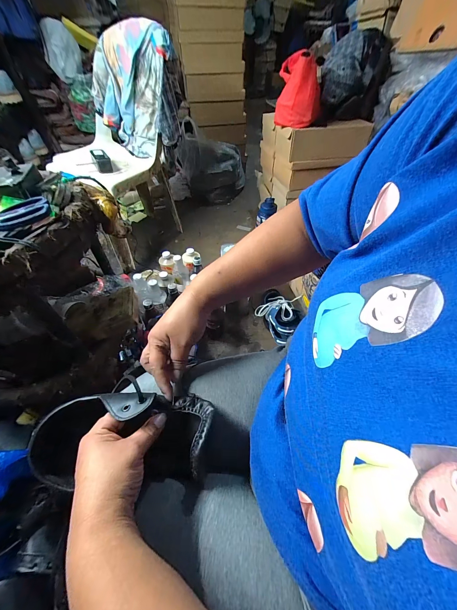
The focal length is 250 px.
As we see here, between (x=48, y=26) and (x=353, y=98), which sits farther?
(x=48, y=26)

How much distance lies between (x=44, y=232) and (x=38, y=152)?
131.3 cm

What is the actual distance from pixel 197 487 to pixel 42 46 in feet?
6.147

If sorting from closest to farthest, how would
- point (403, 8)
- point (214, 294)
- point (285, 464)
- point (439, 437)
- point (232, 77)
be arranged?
1. point (439, 437)
2. point (285, 464)
3. point (214, 294)
4. point (403, 8)
5. point (232, 77)

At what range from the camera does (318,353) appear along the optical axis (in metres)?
0.187

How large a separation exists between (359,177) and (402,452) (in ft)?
0.714

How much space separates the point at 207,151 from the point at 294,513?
5.351ft

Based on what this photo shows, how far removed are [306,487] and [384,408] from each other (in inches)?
3.95

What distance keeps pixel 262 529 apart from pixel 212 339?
25.83 inches

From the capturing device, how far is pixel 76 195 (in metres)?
0.454

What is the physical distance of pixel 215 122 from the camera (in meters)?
1.542

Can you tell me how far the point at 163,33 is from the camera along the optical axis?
2.657ft

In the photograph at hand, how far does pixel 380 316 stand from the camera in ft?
0.509

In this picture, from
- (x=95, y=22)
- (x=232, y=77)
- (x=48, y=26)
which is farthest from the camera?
(x=95, y=22)

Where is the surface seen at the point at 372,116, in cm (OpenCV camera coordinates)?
(54.5, -71.4, 93.9)

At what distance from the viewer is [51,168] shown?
3.132ft

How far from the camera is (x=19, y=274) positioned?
0.347 meters

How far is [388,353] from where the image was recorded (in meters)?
0.146

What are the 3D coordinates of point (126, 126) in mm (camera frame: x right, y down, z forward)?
(-437, -767, 1065)

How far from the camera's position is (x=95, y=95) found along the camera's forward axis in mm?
1020

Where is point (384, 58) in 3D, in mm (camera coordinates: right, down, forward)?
(504, -798, 803)

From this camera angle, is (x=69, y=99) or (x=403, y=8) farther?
(x=69, y=99)

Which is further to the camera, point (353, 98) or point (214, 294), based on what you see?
point (353, 98)
